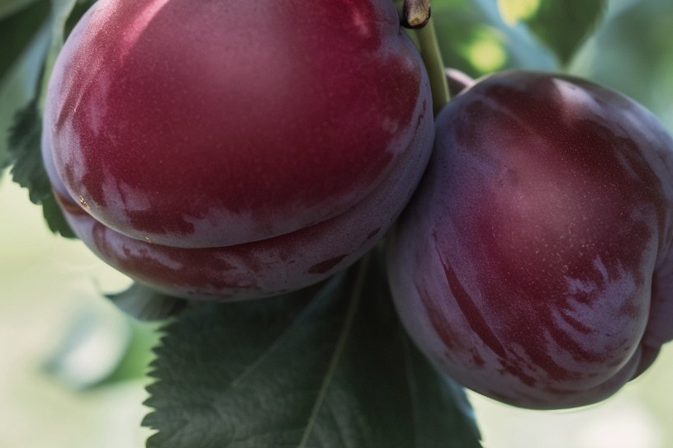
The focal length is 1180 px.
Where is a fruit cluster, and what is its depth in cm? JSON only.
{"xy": [352, 157], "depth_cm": 15.6}
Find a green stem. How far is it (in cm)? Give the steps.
Location: (433, 64)
Opposite edges: (424, 24), (442, 108)
Size in the image = sqrt((442 - 424)**2 + (108 - 24)**2) = 86 px
Real size ~ 1.4 cm
Distance = focal length * real size / size in the image = 1180 * 1.4 / 86 = 19.2 cm
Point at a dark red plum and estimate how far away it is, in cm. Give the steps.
Location: (239, 118)
Opposite edges: (56, 189), (414, 50)
Size in the image = sqrt((414 - 56)**2 + (189 - 50)**2) = 384 px
Real size ~ 5.1 cm
Distance = focal length * real size / size in the image = 1180 * 5.1 / 384 = 15.7 cm
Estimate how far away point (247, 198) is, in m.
0.15
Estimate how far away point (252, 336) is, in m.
0.20
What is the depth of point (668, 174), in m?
0.18
